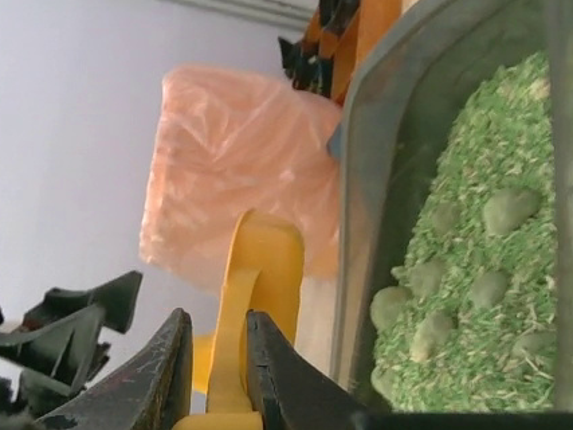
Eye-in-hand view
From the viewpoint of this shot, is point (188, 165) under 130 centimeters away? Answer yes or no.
yes
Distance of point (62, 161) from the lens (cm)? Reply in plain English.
The depth of point (62, 161) is 89.9 centimeters.
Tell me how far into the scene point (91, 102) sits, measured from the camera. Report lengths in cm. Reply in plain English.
The camera is separated from point (91, 102) by 92.0 centimeters.
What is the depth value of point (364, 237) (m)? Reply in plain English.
Point (364, 237) has a depth from the camera of 0.385 meters.
